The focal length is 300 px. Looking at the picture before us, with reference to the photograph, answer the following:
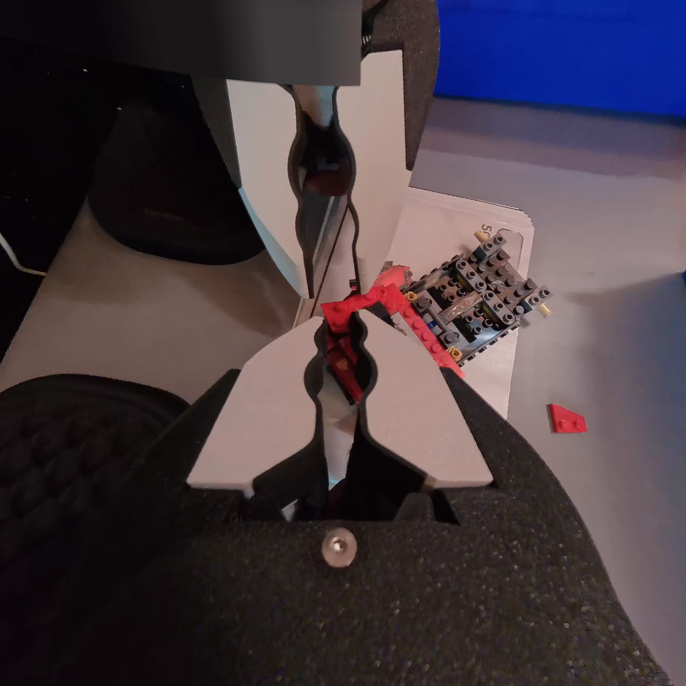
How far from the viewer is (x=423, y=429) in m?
0.075

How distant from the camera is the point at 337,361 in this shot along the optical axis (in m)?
0.148

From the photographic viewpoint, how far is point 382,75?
4.46 inches

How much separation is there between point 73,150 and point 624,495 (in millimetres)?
380

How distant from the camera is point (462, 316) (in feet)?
0.586

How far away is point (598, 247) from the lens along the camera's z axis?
0.194 metres

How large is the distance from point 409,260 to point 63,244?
0.729 feet

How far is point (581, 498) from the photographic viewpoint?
0.512 feet

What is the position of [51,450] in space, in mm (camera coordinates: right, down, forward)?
(-139, 51, 144)

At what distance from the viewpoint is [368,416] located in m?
0.078

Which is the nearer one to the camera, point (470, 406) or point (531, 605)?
point (531, 605)

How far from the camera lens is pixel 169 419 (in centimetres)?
15.1

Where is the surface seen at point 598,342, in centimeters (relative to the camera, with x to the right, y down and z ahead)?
(15.3, 0.0, 17.7)

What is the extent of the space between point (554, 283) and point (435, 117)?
149mm

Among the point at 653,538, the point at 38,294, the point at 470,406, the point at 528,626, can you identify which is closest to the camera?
the point at 528,626

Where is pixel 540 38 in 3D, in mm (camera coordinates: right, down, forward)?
(119, -183, 177)

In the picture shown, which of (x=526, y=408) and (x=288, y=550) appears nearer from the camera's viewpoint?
(x=288, y=550)

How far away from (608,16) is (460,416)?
24.5 centimetres

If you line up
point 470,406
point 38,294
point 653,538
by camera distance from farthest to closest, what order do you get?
point 38,294
point 653,538
point 470,406

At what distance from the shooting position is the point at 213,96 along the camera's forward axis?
0.117 m

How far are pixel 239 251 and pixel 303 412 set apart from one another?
13.9 centimetres

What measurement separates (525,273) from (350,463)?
15.7 centimetres

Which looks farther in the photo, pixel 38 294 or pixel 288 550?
pixel 38 294
